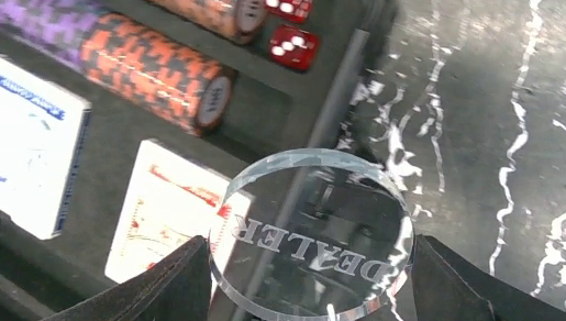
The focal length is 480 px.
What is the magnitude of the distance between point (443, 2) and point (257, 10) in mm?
98

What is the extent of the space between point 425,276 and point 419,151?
0.153 m

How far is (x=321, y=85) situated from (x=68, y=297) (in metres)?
0.234

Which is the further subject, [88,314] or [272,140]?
[272,140]

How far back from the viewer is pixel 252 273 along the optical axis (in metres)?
0.146

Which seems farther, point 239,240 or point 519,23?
point 519,23

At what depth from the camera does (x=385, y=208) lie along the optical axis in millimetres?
133

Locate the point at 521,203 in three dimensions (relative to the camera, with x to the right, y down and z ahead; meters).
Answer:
(0.133, 0.024, 0.254)

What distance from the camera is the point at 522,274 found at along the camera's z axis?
10.27 inches

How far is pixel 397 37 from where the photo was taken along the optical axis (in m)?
0.259

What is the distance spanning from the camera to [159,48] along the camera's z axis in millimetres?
238

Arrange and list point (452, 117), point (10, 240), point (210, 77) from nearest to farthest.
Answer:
point (210, 77) → point (452, 117) → point (10, 240)

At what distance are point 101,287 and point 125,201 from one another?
0.090m

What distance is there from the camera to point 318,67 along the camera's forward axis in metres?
0.225

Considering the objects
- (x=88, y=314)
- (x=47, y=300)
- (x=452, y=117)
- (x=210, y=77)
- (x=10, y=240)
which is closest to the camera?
(x=88, y=314)

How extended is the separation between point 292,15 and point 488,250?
16.9 centimetres

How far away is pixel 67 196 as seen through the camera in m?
0.290

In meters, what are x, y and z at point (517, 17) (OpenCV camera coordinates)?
(0.120, -0.073, 0.237)

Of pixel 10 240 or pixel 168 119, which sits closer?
pixel 168 119

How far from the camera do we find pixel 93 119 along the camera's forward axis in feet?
0.898

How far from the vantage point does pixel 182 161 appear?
252 millimetres

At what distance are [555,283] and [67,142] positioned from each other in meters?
0.286

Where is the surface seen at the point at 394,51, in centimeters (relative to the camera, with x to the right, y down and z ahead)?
(6.2, -6.0, 26.1)
